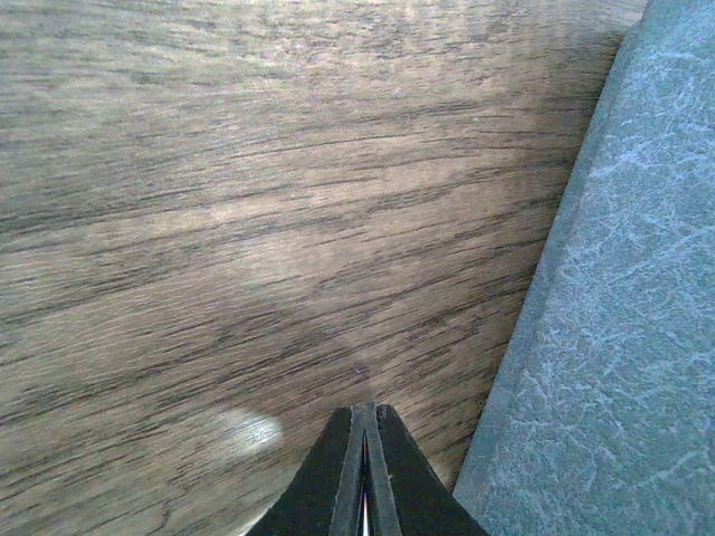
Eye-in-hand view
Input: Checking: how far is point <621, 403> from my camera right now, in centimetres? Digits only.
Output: 7
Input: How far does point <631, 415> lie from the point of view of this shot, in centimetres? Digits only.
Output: 7
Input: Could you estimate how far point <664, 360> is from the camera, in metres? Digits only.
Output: 0.07
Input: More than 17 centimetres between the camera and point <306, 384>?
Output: nope
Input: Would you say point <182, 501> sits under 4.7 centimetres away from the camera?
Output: nope
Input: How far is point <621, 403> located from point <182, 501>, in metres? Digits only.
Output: 0.08
